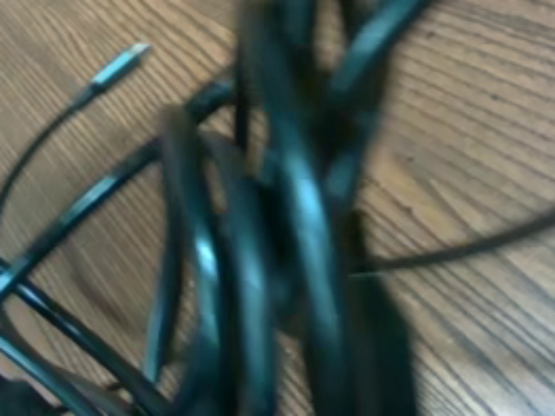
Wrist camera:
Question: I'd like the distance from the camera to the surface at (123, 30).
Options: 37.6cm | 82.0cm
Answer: 37.6cm

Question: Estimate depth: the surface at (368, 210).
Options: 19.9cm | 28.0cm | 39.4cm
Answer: 28.0cm

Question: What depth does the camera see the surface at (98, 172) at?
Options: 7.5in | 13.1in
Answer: 13.1in

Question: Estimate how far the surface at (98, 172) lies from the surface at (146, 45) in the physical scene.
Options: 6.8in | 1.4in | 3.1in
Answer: 3.1in

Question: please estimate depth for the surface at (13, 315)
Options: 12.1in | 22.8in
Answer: 12.1in

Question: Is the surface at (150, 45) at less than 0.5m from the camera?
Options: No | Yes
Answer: Yes

